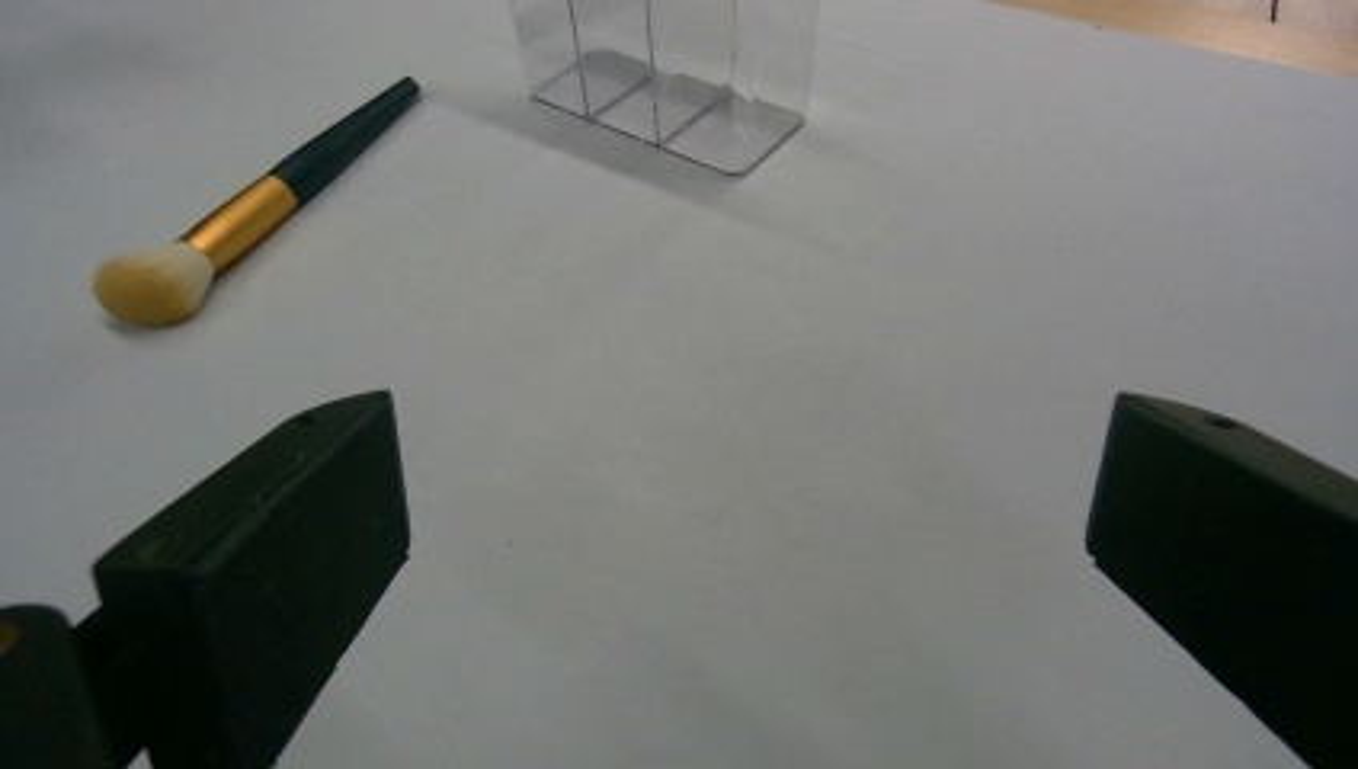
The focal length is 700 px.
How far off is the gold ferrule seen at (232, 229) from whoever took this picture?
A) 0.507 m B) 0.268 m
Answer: B)
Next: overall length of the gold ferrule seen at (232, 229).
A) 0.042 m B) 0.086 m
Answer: A)
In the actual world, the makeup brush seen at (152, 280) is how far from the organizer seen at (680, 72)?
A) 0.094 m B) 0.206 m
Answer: B)
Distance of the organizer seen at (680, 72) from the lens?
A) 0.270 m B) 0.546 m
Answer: A)
